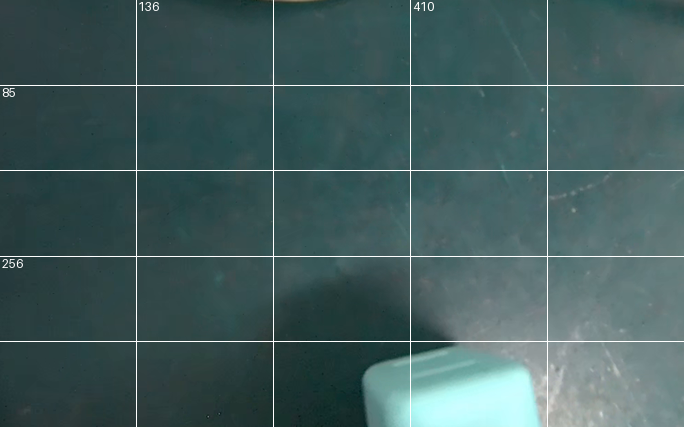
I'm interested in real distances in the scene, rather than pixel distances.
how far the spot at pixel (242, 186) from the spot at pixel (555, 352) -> 8.5 cm
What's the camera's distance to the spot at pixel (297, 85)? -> 11.5 cm
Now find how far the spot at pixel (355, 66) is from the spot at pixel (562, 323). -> 8.0 cm
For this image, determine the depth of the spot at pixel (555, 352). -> 10.9 cm
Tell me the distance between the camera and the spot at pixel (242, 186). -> 11.1 cm
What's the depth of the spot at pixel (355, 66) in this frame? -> 11.7 cm
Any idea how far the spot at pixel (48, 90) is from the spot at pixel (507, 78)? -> 10.2 cm
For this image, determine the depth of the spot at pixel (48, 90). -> 11.2 cm
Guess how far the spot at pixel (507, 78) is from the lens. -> 11.9 cm
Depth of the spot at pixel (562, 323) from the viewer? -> 11.0 cm
